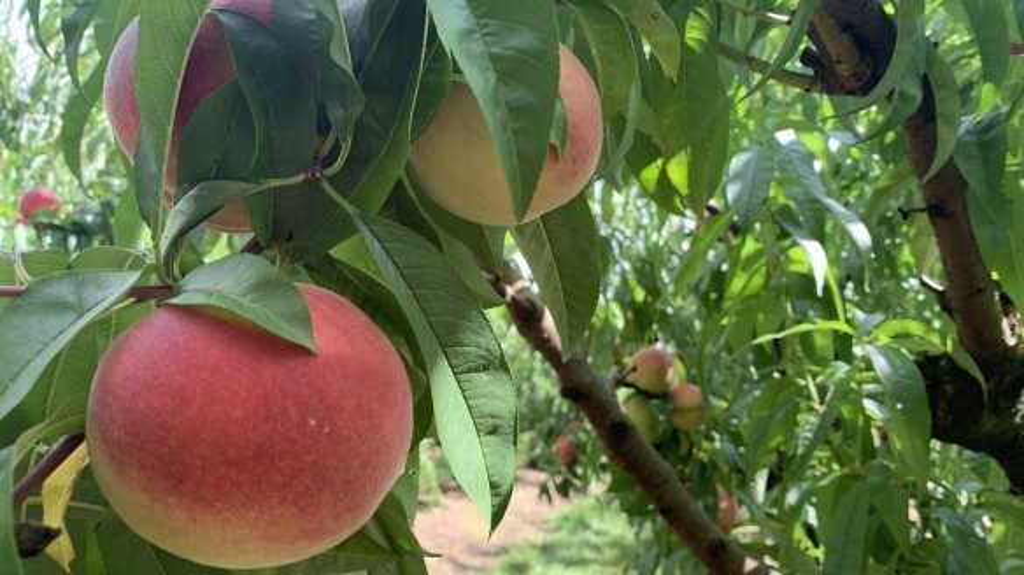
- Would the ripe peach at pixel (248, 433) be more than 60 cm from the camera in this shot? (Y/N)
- N
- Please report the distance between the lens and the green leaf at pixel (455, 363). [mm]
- 356 mm
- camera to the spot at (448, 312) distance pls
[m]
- 0.358 m
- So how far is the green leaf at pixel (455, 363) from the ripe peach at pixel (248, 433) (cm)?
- 6.5 cm
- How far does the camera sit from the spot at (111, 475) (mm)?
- 318 mm
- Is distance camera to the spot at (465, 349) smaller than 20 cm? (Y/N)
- N
